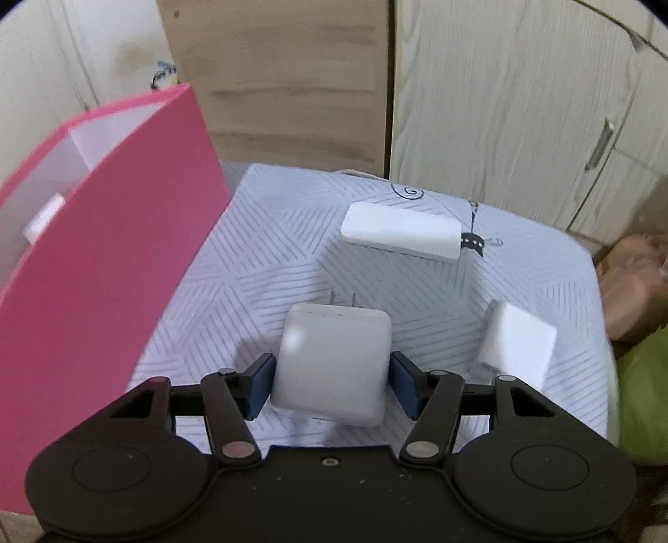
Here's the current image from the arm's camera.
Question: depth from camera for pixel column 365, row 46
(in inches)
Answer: approximately 14.9 inches

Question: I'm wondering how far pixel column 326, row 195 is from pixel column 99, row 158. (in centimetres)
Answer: approximately 24.9 centimetres

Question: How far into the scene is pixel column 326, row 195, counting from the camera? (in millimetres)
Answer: approximately 245 millimetres

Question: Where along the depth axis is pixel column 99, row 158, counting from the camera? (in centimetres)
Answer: approximately 24.3 centimetres

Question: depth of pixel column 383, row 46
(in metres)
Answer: approximately 0.369 metres

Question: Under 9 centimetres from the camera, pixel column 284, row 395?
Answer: no

